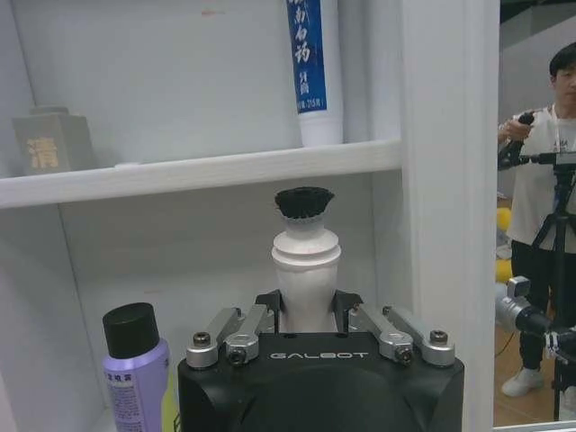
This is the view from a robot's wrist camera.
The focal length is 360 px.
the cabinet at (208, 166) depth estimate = 20.8cm.
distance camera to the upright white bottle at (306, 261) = 18.5cm.
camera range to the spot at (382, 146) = 20.4cm.
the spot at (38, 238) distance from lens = 25.8cm.
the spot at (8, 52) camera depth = 24.2cm.
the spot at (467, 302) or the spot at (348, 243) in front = The spot at (467, 302).
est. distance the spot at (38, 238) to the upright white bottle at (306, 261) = 20.9cm.
